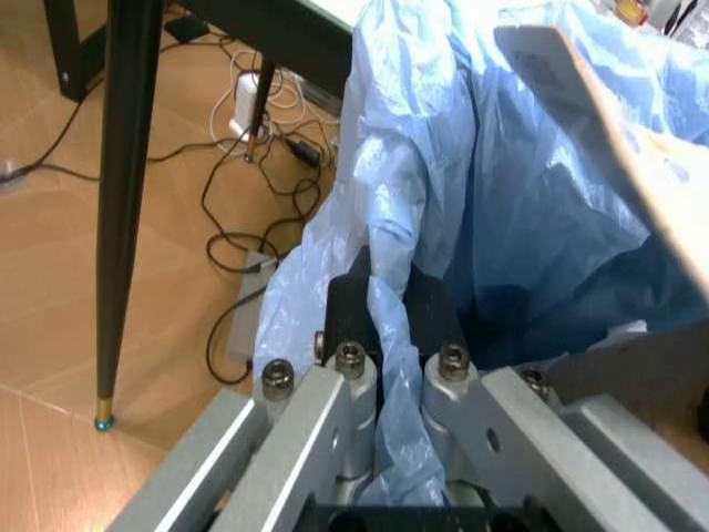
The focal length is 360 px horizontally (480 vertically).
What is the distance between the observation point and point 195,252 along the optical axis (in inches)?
38.64

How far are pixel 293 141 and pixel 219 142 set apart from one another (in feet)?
0.890

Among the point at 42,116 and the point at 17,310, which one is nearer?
the point at 17,310

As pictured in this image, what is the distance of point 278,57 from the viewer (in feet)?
0.851

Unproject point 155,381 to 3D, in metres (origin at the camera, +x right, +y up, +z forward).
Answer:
(-0.431, -0.188, 0.787)

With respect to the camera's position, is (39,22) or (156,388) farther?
(39,22)

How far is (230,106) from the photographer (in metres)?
1.333

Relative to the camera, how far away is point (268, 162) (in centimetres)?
126.4

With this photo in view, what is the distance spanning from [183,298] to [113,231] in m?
0.475

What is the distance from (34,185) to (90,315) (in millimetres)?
336

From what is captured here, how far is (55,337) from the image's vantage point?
0.759 m

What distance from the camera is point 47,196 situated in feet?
2.962

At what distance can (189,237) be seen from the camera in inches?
39.24

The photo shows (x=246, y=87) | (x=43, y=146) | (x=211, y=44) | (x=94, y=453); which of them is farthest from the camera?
(x=211, y=44)

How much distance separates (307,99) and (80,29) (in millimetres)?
797

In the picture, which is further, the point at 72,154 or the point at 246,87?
the point at 246,87

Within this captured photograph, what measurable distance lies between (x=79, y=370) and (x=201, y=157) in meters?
0.600

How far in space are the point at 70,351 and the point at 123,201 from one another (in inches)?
19.43

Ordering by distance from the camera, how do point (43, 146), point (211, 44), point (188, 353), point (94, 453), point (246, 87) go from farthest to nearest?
point (211, 44) → point (246, 87) → point (43, 146) → point (188, 353) → point (94, 453)

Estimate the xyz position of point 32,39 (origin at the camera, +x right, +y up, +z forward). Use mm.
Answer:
(-1017, 550, 1139)

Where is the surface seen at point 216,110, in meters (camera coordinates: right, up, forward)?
(-0.486, 0.430, 1.293)

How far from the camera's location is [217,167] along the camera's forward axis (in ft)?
3.812

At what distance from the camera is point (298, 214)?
3.915 feet
